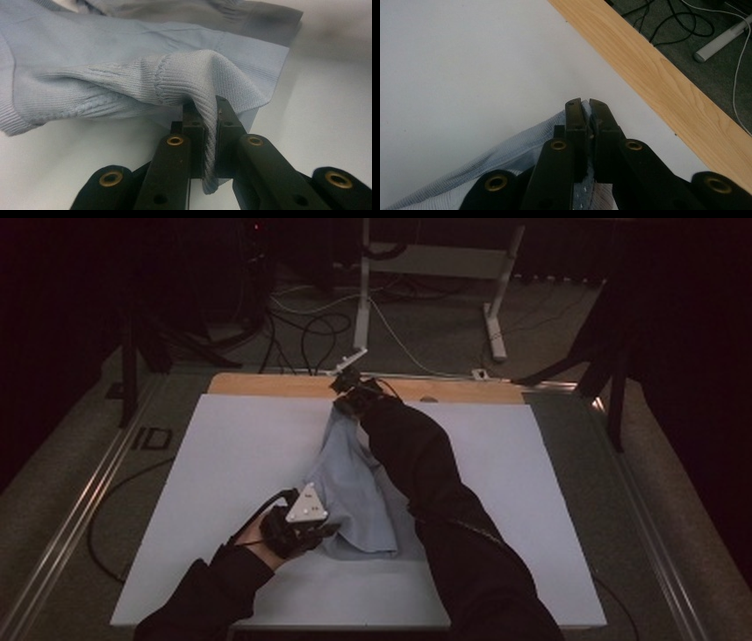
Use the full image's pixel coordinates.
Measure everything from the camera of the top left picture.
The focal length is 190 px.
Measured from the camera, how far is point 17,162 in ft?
0.597

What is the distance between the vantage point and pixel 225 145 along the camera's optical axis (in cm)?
8.1

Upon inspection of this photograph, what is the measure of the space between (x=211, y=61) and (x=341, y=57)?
197mm

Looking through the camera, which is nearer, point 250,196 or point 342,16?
point 250,196

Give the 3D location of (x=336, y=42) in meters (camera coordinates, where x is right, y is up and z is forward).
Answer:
(0.178, 0.075, 0.224)

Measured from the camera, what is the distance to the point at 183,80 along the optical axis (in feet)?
0.308

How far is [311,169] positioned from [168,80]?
5.88 inches

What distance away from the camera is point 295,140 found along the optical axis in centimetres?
17.4

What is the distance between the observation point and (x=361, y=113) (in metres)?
0.182

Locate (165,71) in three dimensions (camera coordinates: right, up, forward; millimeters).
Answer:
(-11, 17, 97)

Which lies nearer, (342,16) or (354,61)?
(354,61)

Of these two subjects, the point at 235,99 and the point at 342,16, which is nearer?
the point at 235,99

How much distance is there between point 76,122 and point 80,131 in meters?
0.011

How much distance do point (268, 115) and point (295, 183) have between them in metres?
0.145

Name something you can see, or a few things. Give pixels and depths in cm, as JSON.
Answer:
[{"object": "pale blue knit cloth", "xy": [131, 74], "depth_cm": 10.9}]

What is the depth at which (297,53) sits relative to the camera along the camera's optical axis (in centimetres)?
22.1

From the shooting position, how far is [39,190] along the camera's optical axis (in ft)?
0.552

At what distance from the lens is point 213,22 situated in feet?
0.796
